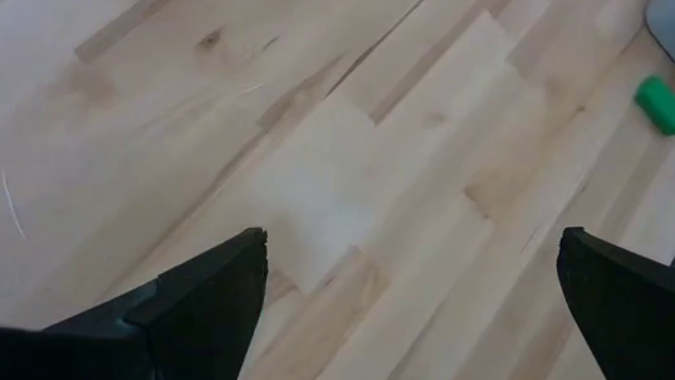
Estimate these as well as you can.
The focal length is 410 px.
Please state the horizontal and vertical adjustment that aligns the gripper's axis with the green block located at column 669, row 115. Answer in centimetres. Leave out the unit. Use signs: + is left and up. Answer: (-28.8, -2.9)
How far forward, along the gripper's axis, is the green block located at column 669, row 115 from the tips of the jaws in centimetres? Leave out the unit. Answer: 31.6
